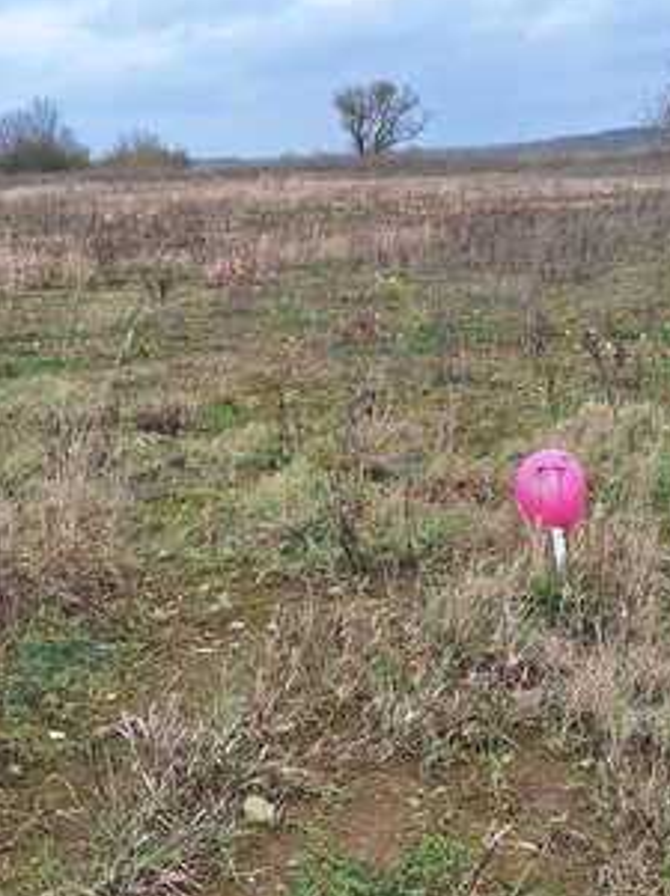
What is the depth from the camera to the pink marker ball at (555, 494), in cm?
330.5
